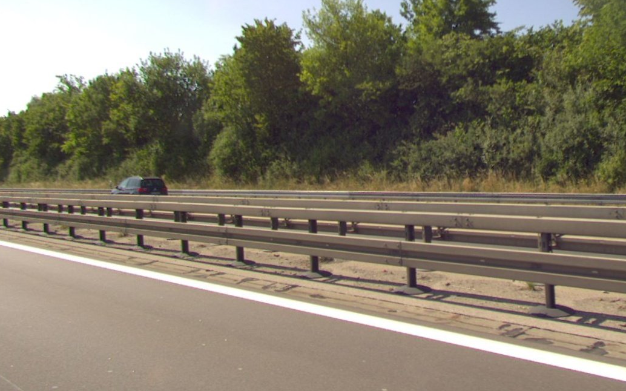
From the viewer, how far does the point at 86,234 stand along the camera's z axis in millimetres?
18365

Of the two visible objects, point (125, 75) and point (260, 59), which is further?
point (125, 75)

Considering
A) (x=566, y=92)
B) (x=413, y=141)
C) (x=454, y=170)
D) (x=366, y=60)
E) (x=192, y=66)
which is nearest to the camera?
(x=566, y=92)

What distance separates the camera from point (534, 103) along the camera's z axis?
27.3 meters

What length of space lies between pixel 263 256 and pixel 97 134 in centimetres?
5781

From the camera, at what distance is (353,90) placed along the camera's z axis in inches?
1416

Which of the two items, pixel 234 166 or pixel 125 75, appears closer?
pixel 234 166

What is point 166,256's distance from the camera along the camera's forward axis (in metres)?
12.5

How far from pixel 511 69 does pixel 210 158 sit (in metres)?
24.1

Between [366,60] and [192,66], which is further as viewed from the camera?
[192,66]

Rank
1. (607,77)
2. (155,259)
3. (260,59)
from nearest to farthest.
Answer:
(155,259)
(607,77)
(260,59)

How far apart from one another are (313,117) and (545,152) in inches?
656

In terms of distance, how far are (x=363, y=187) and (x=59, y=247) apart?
19712 mm

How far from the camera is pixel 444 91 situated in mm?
32344

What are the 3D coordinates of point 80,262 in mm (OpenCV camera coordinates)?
(-4313, 1213, 12341)

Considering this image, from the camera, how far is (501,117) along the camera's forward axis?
27.8 metres

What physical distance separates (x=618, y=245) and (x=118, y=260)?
9.42m

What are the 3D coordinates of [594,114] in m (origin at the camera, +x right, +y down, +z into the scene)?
(11.89, -3.34, 24.06)

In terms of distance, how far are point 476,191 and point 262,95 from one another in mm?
19079

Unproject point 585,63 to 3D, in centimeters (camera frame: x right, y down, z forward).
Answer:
(1169, -552, 2437)

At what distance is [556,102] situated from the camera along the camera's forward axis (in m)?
26.8

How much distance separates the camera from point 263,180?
42198 millimetres

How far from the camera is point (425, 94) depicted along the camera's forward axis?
107 ft
